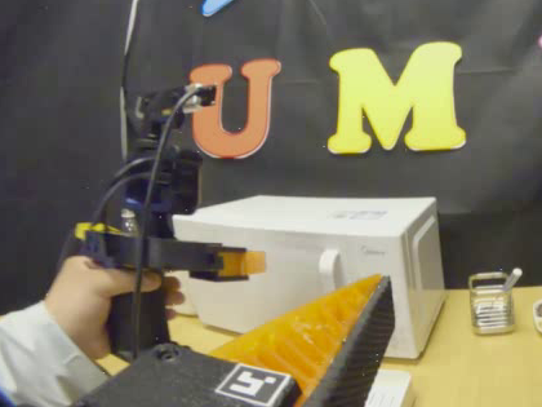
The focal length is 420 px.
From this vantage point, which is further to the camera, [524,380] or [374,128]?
[374,128]

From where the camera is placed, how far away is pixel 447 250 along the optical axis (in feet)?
3.106

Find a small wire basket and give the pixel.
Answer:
[489, 301]

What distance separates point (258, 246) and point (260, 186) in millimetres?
542

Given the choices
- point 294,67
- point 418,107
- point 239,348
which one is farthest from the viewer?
point 294,67

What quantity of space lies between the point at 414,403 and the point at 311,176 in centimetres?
75.5

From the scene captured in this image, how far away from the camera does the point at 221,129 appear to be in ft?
3.921

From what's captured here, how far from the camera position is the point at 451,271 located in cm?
95.0

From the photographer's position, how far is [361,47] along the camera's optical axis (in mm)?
1006

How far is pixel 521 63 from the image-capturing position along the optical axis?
778 mm

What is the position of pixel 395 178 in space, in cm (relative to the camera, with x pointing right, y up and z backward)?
(31.3, 6.9, -99.9)

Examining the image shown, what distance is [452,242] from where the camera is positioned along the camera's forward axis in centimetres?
93.8

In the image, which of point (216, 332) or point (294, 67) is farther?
point (294, 67)

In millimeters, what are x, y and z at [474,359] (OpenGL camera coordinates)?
(275, -291, -552)

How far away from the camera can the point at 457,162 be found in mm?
905

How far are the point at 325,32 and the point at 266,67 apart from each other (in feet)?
0.661

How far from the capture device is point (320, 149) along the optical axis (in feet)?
3.616

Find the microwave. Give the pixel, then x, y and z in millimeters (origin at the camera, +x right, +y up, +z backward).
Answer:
(331, 261), at (79, -91, -577)

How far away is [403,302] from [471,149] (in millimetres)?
537
